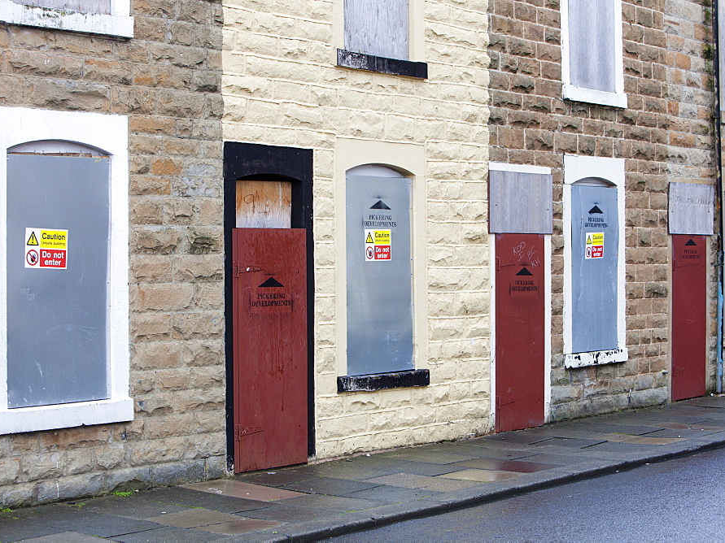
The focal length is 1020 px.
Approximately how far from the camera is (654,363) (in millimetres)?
15064

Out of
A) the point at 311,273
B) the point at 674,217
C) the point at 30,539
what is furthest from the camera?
the point at 674,217

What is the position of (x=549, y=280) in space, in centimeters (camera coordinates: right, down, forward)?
(247, 12, 1344)

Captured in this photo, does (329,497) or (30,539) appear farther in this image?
(329,497)

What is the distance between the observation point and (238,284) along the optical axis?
10085 millimetres

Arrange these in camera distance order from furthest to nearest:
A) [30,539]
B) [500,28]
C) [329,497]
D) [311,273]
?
[500,28], [311,273], [329,497], [30,539]

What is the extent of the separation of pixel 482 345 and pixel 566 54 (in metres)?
4.22

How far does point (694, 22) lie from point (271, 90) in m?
8.43

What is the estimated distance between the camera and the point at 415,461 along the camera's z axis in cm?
1075

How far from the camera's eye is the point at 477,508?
8.67 meters

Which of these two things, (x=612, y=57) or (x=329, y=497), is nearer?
(x=329, y=497)

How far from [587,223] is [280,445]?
19.4 feet

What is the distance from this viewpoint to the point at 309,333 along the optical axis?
35.2ft

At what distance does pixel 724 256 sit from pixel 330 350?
830 centimetres

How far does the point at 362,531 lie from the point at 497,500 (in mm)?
1648

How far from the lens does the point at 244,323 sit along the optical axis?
33.2 feet

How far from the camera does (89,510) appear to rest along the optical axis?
843 cm

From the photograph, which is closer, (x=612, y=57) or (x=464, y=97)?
(x=464, y=97)

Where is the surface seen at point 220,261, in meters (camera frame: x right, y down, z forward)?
(-1.38, -0.10, 9.91)

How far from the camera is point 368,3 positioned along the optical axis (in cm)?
1152

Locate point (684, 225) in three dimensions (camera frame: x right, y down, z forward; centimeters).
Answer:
(491, -70, 1556)

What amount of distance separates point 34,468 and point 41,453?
14 centimetres

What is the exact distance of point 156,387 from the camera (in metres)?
9.42
